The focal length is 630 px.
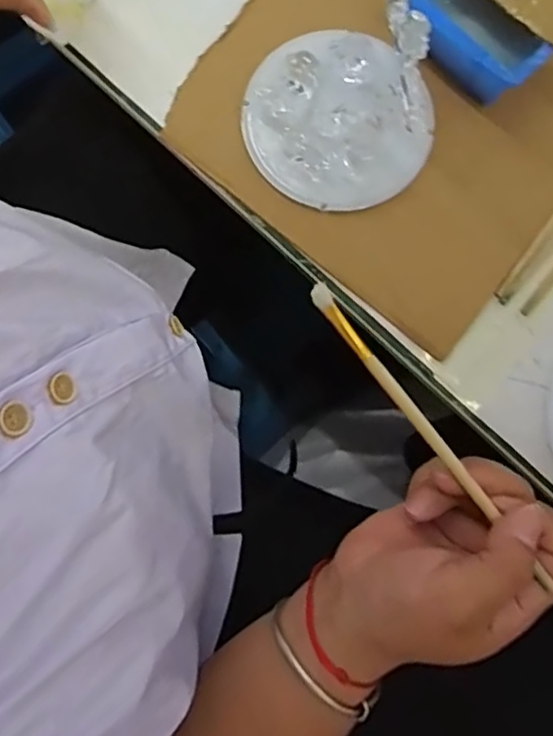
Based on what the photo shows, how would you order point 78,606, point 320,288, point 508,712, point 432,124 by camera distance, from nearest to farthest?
point 78,606, point 320,288, point 432,124, point 508,712

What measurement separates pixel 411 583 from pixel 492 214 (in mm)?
238

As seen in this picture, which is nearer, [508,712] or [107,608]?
[107,608]

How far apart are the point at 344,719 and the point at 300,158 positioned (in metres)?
0.303

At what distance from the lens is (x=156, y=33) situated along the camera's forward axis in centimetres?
41.0

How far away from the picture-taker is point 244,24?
1.346 feet

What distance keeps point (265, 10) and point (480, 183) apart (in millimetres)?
201

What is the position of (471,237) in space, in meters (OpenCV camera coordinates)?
(0.132, -0.092, 0.418)

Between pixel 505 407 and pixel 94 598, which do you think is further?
pixel 505 407

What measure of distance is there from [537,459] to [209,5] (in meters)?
0.383

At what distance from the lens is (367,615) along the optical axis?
1.072ft

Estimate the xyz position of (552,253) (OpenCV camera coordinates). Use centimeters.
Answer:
(18.7, -8.1, 42.2)

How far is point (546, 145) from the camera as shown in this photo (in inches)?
16.50

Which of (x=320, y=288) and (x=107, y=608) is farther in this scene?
(x=320, y=288)

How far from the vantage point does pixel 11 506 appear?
0.785 ft

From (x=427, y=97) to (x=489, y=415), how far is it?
0.704 ft

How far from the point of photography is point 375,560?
0.337 metres

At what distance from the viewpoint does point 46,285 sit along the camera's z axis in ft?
0.927

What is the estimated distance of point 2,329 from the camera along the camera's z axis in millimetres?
257

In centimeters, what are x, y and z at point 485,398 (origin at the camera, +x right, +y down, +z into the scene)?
(13.4, 1.3, 42.6)

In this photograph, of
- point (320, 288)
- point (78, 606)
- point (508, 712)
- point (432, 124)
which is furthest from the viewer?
point (508, 712)

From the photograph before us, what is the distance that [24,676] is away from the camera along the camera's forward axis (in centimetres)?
22.7

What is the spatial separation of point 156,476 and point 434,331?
0.690 feet
